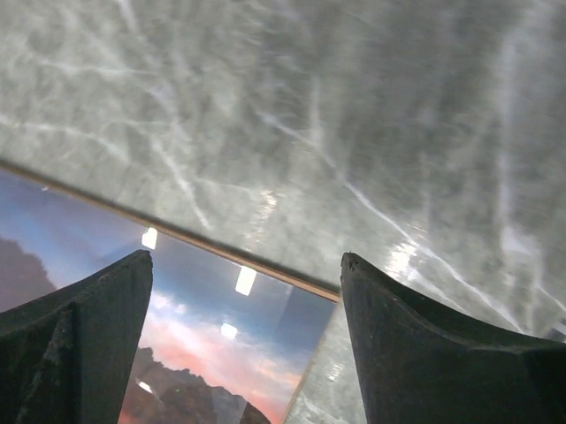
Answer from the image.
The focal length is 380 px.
Seen from the camera, pixel (543, 24) lies at a depth of 133 mm.
When pixel (106, 189) and pixel (145, 61) are compared by camera distance, the farther is pixel (106, 189).
In this photo, of pixel (198, 160) and pixel (44, 214), the more distant one is pixel (44, 214).
Between pixel (106, 189) and pixel (198, 160), the distance is 60 mm.
